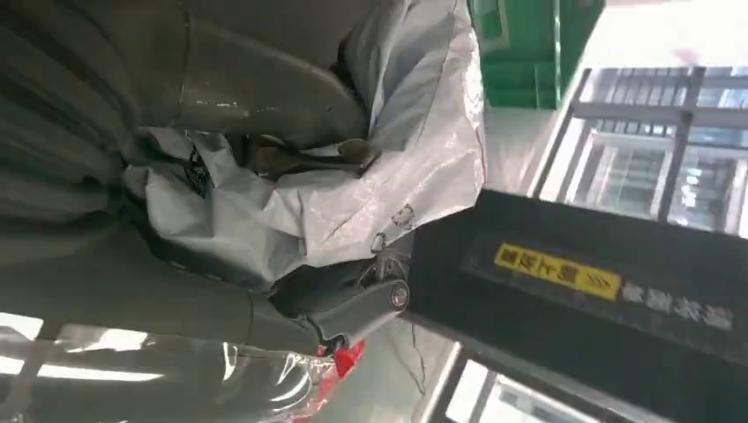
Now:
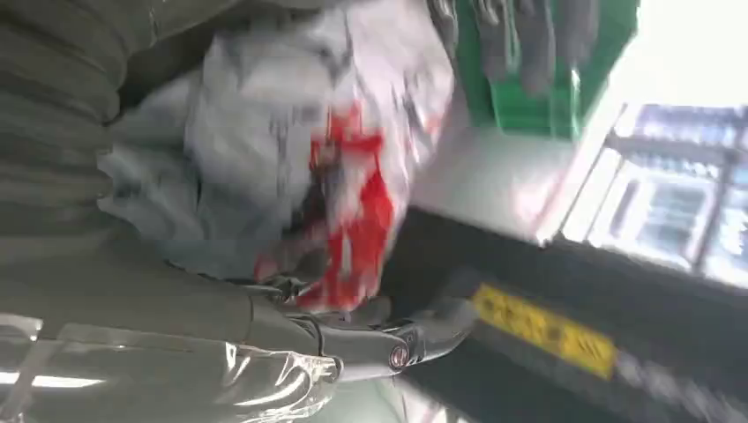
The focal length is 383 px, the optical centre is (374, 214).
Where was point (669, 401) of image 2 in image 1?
[665, 311]
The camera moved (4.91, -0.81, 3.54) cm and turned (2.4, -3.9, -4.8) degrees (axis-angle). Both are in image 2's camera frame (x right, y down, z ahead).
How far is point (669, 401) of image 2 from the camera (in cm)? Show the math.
Match in image 1: (665, 311)
Lens distortion: small
Without the rotation = (665, 311) rotated by (-2.4, 3.9, 4.8) degrees = (702, 361)
Shift in y = 361 - 401 = -40 px
Pixels from centre = 361 - 214 = 147 px
Depth = (focal length * move down - pixels from centre * move ahead) / shift = (383 * (-0.81) - 147 * 3.54) / (-40) = (-310.23 - 520.38) / (-40) = -830.61 / (-40) = 20.8 cm
